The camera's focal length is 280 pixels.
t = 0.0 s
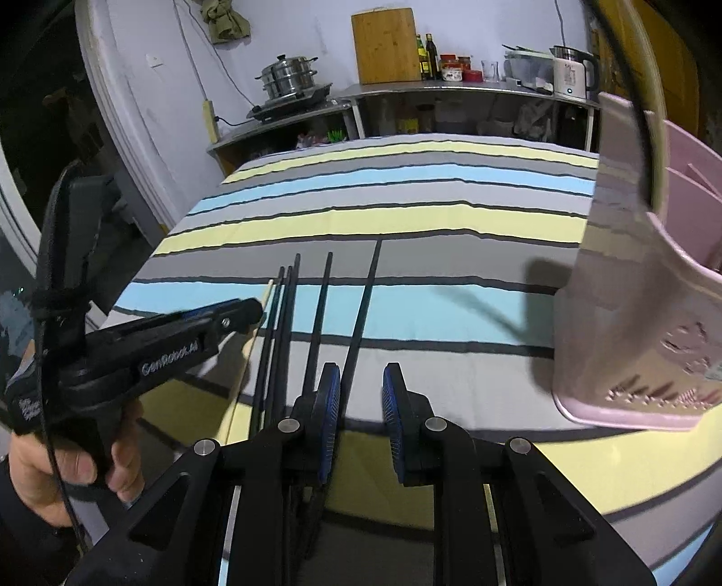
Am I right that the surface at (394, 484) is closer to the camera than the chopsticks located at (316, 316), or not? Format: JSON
{"result": true}
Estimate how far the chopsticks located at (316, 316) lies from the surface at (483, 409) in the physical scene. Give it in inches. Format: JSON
{"result_in": 5}
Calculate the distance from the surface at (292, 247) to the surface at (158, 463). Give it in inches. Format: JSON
{"result_in": 9}
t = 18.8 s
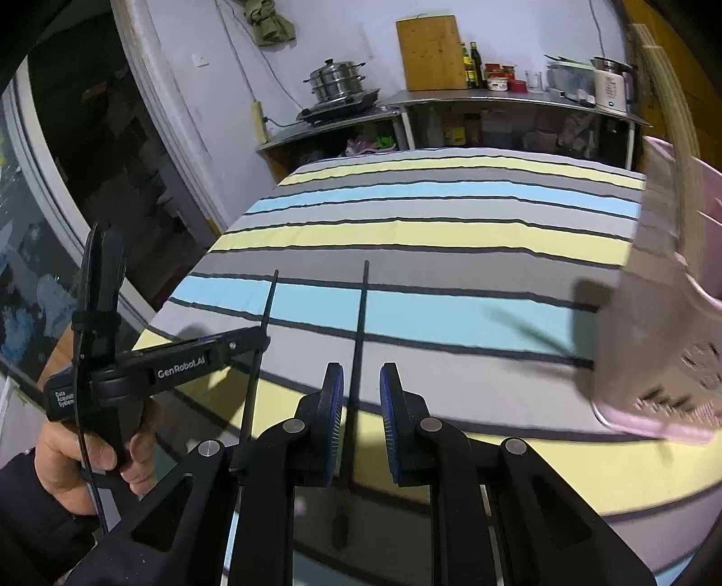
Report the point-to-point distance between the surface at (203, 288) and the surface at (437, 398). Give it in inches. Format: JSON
{"result_in": 12}
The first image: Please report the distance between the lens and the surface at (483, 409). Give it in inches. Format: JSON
{"result_in": 5}
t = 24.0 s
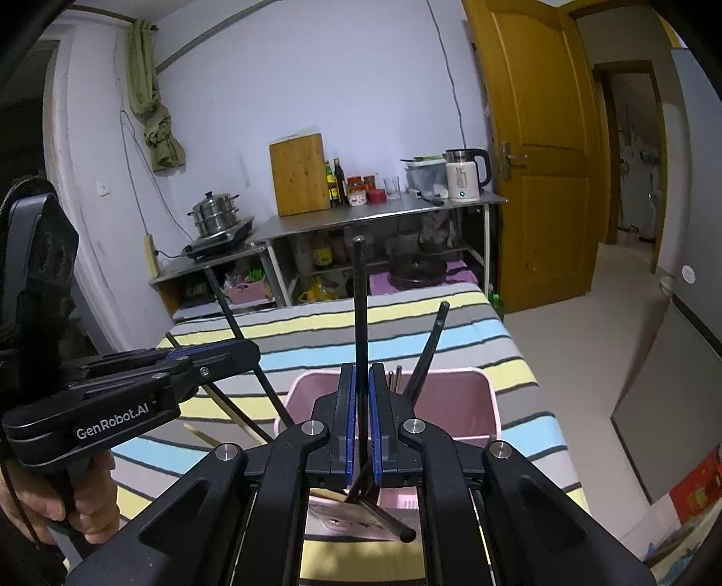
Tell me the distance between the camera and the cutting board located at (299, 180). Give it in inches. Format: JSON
{"result_in": 56}
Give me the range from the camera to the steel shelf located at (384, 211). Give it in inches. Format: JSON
{"result_in": 46}
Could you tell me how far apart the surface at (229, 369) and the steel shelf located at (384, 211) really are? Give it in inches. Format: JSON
{"result_in": 45}
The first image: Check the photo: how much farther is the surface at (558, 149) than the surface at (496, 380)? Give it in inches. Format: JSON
{"result_in": 7}
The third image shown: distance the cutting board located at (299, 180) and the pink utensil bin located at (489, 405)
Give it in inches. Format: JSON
{"result_in": 60}
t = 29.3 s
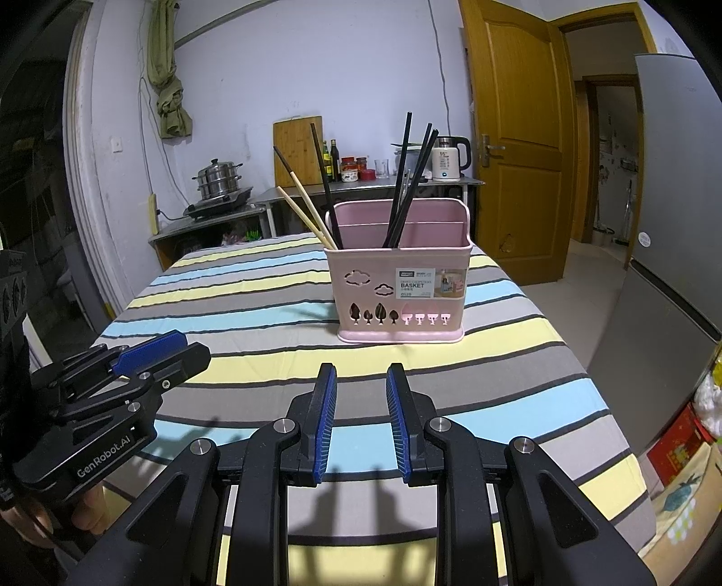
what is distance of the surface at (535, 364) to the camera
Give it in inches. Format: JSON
{"result_in": 10}
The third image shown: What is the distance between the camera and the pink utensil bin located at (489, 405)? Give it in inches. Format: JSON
{"result_in": 7}
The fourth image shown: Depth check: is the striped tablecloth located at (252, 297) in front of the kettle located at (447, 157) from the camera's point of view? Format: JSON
{"result": true}
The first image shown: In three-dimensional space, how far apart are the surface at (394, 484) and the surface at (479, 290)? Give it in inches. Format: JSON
{"result_in": 5}
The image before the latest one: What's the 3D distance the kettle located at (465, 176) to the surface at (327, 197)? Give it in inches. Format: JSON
{"result_in": 29}
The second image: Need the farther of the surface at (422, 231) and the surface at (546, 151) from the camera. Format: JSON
{"result": "surface at (546, 151)"}
